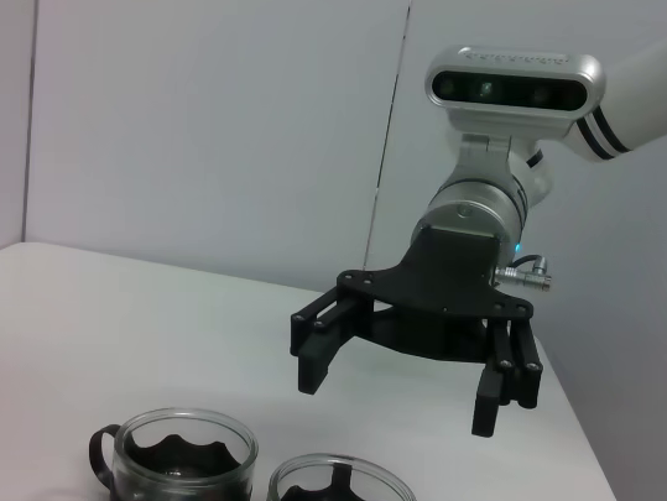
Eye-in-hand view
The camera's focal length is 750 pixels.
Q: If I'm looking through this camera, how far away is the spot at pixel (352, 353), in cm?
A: 68.9 cm.
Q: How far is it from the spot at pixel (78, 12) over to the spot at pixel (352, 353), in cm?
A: 46.0 cm.
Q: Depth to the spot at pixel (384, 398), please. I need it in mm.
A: 608 mm.
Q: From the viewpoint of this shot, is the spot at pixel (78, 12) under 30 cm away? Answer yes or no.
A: No.
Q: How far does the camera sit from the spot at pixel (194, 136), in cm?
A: 82.3 cm.
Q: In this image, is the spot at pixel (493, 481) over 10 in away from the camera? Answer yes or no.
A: Yes.
